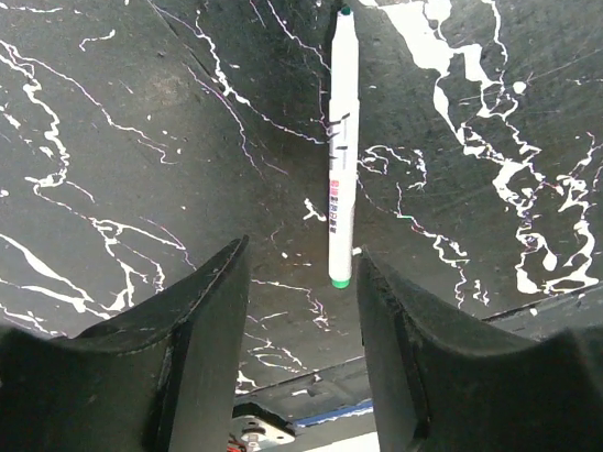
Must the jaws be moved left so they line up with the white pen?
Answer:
no
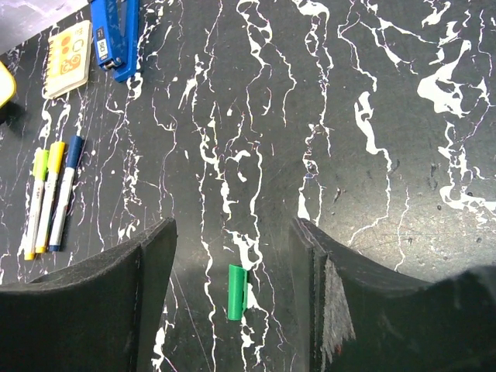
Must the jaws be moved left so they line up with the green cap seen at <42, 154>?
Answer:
yes
